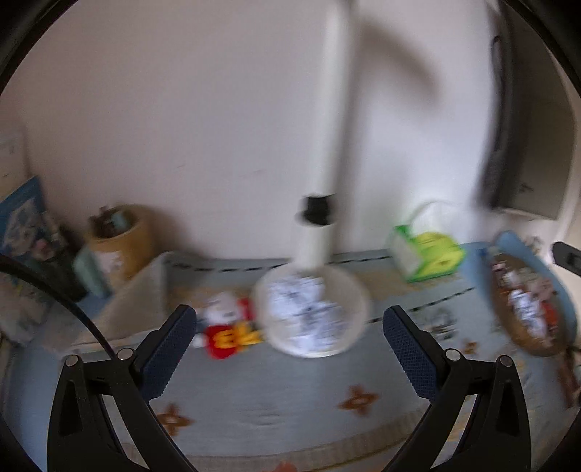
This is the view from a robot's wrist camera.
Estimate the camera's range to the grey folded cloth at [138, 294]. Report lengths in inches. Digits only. 8.9
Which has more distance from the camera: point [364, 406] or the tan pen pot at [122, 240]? tan pen pot at [122, 240]
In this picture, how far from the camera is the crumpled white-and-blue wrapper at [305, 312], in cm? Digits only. 22.3
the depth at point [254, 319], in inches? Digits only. 10.0
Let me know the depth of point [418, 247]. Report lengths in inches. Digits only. 12.7
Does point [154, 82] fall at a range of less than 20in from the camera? yes
